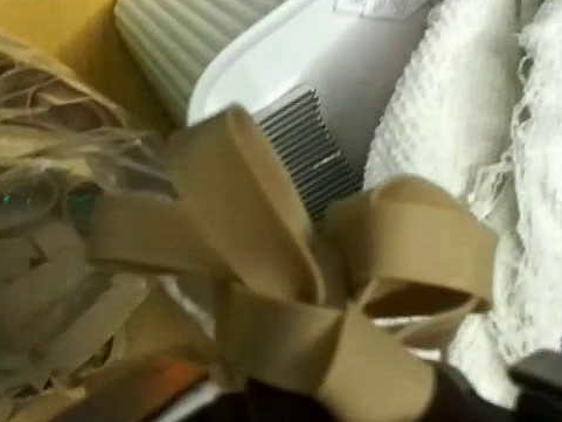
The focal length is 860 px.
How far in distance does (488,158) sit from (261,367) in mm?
286

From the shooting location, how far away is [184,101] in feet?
0.940

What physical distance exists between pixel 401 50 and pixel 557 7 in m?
0.092

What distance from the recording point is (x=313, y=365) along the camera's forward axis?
0.409 feet

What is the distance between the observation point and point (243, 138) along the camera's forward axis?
5.57 inches

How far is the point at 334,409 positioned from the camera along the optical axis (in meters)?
0.120

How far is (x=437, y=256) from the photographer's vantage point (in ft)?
0.452

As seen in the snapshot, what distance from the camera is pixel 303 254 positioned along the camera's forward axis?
13.5 cm

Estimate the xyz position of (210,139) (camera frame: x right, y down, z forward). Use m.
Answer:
(-0.012, -0.012, 0.142)

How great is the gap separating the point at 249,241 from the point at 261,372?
0.071 ft

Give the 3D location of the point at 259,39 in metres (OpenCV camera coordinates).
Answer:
(-0.007, -0.053, 0.270)

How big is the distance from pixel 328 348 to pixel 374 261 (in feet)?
0.057

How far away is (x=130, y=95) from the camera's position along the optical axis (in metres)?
0.425

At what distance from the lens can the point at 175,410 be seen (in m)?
0.116

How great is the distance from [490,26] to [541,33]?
0.029 metres

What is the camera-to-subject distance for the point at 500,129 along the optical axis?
39.3 cm

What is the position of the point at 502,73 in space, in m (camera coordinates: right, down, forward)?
(0.094, -0.059, 0.391)
